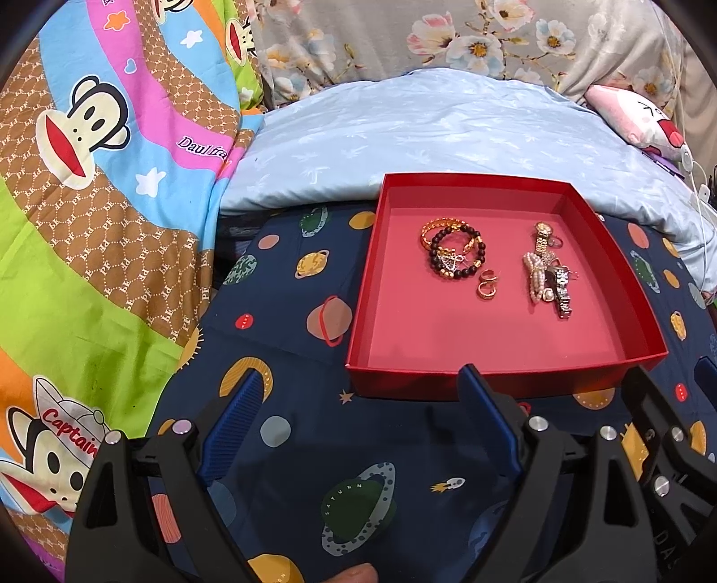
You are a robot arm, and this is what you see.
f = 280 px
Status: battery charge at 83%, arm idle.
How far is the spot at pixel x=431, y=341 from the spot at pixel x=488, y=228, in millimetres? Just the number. 160
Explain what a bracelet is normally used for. A bracelet is normally worn around the wrist as jewellery.
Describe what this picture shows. A robot gripper is in front of a red tray holding bracelets, rings and watches, set on dark blue fabric printed with planets, with colourful cartoon bedding and floral fabric around it.
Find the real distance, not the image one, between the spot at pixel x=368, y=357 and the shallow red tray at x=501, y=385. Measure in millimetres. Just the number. 99
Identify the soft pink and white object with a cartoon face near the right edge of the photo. It looks like a plush pillow or stuffed toy.
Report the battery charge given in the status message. The battery charge is 83%.
